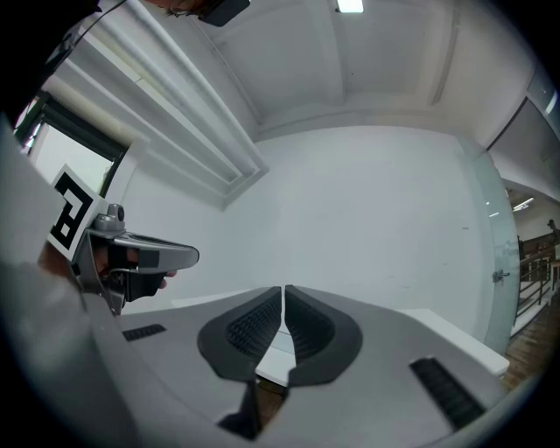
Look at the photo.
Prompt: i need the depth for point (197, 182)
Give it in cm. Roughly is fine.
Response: I'd estimate 111 centimetres.

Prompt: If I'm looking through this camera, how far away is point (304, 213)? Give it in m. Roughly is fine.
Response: It's 1.05 metres away.

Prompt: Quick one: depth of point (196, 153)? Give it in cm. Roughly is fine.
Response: That's 106 centimetres.

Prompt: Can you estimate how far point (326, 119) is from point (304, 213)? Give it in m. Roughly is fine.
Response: Somewhere around 1.46 metres.

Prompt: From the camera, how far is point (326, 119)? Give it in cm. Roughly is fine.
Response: The camera is 148 centimetres from point (326, 119).

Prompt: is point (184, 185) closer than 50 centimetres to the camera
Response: No

